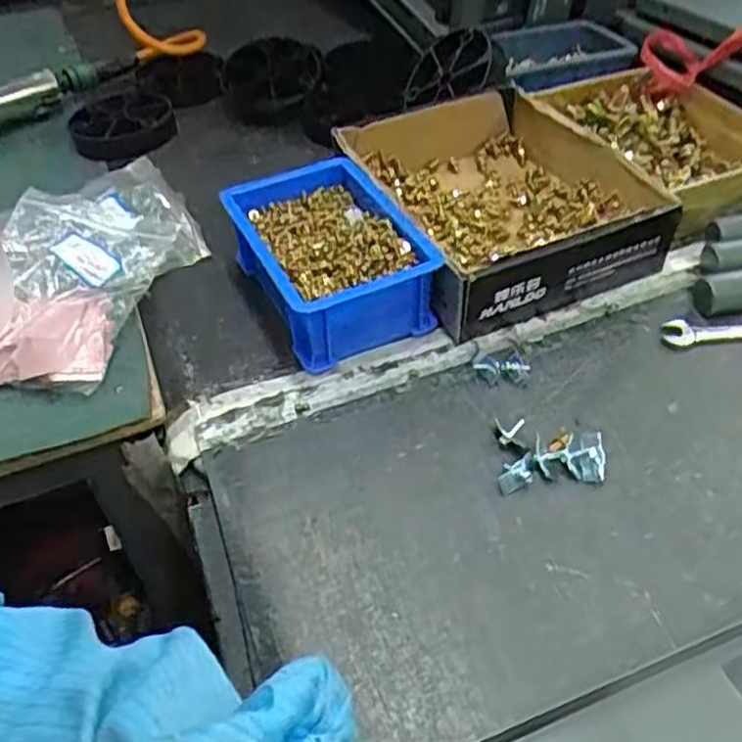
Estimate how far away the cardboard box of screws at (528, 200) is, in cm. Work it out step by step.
Edge pixels: (431, 290), (682, 204)
Physical size ≈ 19.3 cm
Apparent size = √((682 - 431)² + (290 - 204)²) = 265 px
Focal length ≈ 740 px
Depth = focal length · physical size / apparent size = 740 · 19.3 / 265 = 53.9 cm
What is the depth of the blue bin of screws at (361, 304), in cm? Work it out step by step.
Edge pixels: (306, 165), (375, 348)
Physical size ≈ 12.6 cm
Apparent size = √((375 - 306)² + (348 - 165)²) = 196 px
Depth = focal length · physical size / apparent size = 740 · 12.6 / 196 = 47.6 cm
